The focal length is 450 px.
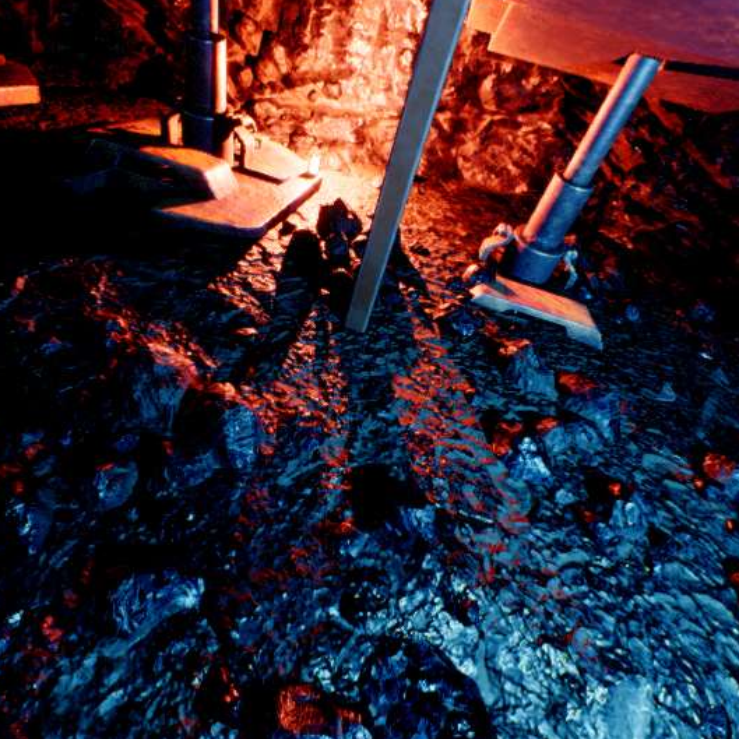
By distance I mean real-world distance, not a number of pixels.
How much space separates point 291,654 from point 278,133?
4.91 meters

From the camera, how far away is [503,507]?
1.74m

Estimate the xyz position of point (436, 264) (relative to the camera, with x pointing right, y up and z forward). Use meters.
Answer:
(0.45, 0.73, 3.08)

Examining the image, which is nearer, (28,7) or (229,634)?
(229,634)

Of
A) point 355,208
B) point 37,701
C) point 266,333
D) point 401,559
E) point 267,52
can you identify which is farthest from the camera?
point 267,52

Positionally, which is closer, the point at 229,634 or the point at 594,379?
the point at 229,634

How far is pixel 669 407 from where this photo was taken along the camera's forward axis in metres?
2.62

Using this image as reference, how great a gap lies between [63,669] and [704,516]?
2416mm

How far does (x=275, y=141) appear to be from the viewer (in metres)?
4.63

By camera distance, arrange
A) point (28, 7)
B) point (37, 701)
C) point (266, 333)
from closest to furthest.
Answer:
1. point (37, 701)
2. point (266, 333)
3. point (28, 7)

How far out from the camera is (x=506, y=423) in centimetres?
196

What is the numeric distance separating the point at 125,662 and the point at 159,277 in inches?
65.5

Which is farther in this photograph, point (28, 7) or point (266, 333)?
point (28, 7)

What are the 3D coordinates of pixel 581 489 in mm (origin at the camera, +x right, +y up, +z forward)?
(866, -487, 1933)

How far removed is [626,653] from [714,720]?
28 cm

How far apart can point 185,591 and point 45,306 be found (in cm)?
139

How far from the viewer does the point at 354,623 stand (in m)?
1.29

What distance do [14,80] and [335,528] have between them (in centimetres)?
488

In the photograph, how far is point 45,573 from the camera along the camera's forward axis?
1.19 meters

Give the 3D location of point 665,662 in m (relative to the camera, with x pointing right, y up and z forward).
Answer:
(0.91, -0.90, 1.51)

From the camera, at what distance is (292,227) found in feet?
9.37

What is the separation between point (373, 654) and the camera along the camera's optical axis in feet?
4.21

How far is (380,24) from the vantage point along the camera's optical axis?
13.8 feet
